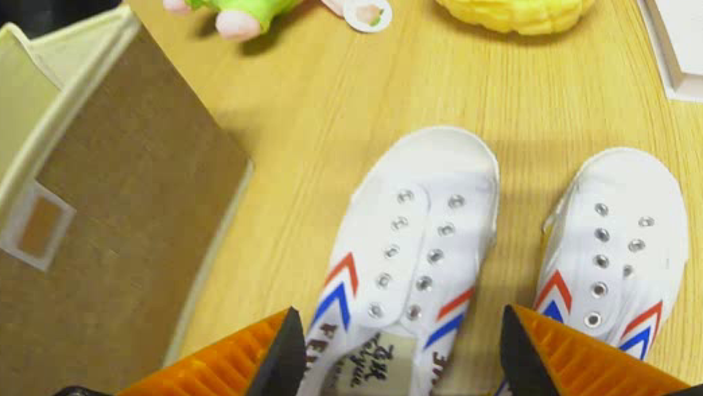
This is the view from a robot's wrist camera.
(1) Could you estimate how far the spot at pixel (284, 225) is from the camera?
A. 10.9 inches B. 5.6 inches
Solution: A.
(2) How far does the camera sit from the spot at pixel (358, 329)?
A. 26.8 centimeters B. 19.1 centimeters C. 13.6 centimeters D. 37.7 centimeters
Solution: B.
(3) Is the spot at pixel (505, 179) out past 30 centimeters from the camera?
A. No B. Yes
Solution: A.
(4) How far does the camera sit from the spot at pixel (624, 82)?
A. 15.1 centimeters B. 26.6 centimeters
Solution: B.
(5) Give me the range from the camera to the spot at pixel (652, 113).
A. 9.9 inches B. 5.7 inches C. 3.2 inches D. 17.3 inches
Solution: A.
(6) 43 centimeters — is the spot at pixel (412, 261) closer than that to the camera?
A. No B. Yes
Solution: B.
